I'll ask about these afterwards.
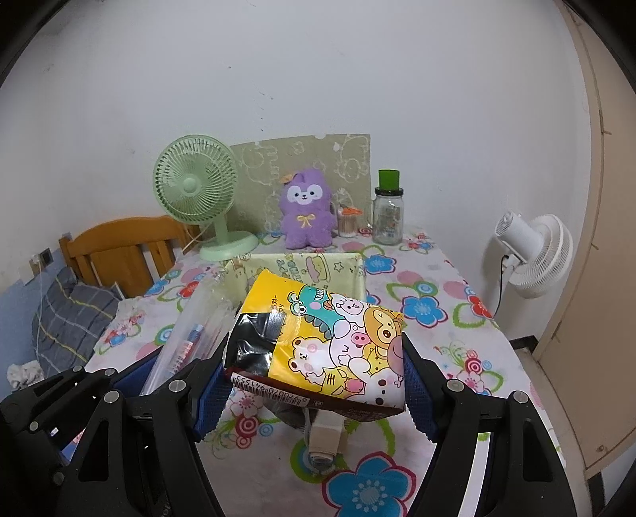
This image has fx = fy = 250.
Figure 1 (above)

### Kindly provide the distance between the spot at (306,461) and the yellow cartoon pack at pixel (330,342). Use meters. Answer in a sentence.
The actual distance between the spot at (306,461) and the yellow cartoon pack at pixel (330,342) is close to 0.183 m.

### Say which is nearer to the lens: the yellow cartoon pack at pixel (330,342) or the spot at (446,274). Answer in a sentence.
When the yellow cartoon pack at pixel (330,342) and the spot at (446,274) are compared by distance to the camera, the closer is the yellow cartoon pack at pixel (330,342).

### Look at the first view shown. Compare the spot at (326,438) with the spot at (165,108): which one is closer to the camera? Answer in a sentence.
Comparing how far the spot at (326,438) and the spot at (165,108) are from the camera, the nearer is the spot at (326,438).

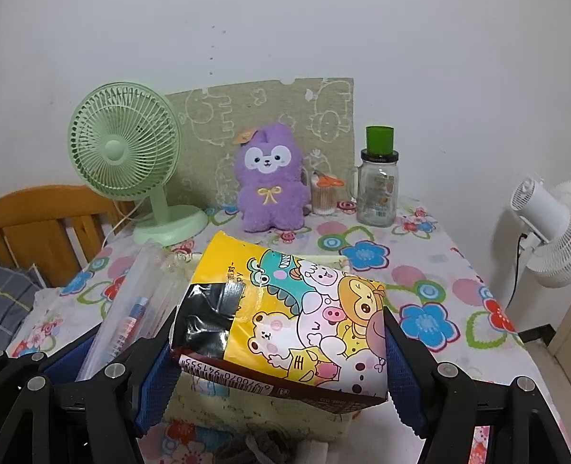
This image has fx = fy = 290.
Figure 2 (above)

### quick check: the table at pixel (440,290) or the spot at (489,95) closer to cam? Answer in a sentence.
Weighing the table at pixel (440,290) against the spot at (489,95) for camera distance, the nearer is the table at pixel (440,290).

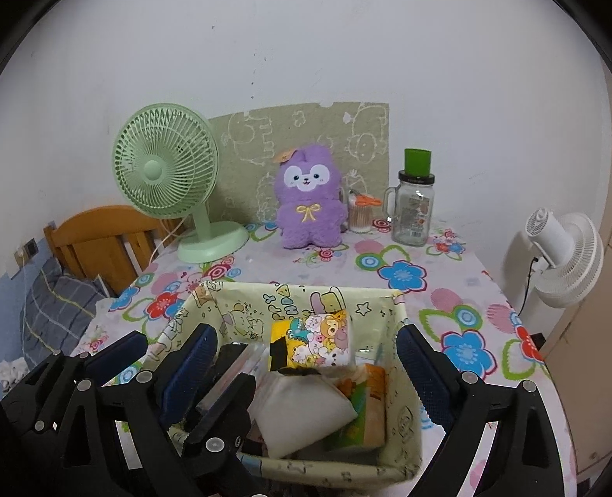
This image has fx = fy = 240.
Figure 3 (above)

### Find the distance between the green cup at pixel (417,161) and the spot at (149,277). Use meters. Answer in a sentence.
The spot at (149,277) lies at a distance from the green cup at pixel (417,161) of about 0.566 m.

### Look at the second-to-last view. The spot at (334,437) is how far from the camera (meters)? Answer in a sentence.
Along the camera's viewing axis, the spot at (334,437) is 0.194 m out.

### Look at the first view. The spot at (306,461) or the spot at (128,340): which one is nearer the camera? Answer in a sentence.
In the depth comparison of the spot at (306,461) and the spot at (128,340), the closer one is the spot at (306,461).

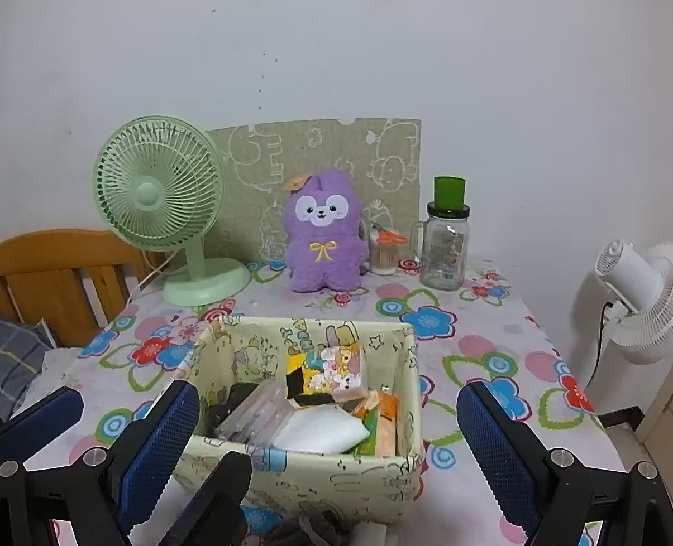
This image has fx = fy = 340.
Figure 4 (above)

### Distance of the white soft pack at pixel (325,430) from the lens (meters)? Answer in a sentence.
Looking through the camera, the white soft pack at pixel (325,430) is about 0.242 m away.

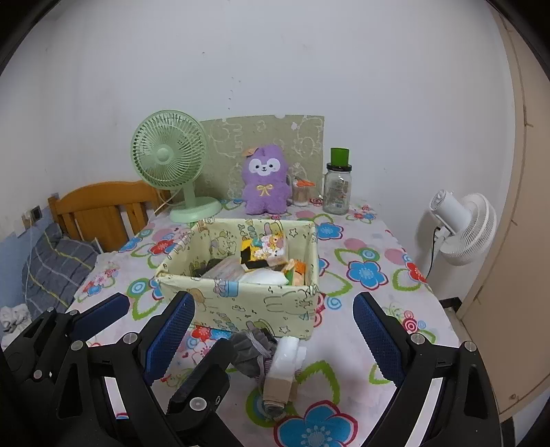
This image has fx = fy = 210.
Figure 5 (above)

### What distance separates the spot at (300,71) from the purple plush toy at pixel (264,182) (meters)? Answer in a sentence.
From the spot at (300,71) to the purple plush toy at pixel (264,182) it is 0.385 m.

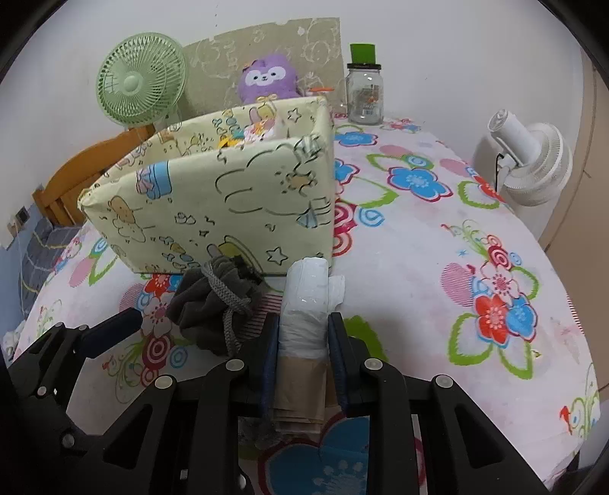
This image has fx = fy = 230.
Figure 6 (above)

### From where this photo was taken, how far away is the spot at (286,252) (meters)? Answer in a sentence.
In camera coordinates, the spot at (286,252) has a depth of 0.145 m.

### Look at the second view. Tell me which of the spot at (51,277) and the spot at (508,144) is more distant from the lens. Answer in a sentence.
Between the spot at (51,277) and the spot at (508,144), the greater distance from the camera belongs to the spot at (51,277).

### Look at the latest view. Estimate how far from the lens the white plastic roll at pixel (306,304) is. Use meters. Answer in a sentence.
Relative to the camera, the white plastic roll at pixel (306,304) sits at a depth of 0.117 m.

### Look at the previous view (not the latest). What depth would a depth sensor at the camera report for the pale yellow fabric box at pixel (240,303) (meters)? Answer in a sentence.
The pale yellow fabric box at pixel (240,303) is at a depth of 0.221 m.

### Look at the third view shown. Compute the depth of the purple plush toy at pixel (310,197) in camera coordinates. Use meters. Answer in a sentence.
The camera is separated from the purple plush toy at pixel (310,197) by 0.441 m.

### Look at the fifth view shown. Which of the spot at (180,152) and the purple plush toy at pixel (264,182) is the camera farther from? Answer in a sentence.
Of the spot at (180,152) and the purple plush toy at pixel (264,182), the one sitting further away is the purple plush toy at pixel (264,182).

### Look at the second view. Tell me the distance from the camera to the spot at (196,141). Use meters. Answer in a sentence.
Along the camera's viewing axis, the spot at (196,141) is 0.623 m out.

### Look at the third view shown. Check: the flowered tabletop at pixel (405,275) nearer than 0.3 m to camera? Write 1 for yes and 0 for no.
0

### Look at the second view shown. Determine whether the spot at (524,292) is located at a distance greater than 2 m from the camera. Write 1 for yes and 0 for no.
0

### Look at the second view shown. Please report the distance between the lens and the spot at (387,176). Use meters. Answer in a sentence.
In camera coordinates, the spot at (387,176) has a depth of 0.499 m.

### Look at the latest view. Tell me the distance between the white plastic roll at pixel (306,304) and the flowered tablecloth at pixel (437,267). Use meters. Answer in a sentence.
As the crow flies, the white plastic roll at pixel (306,304) to the flowered tablecloth at pixel (437,267) is 0.109 m.

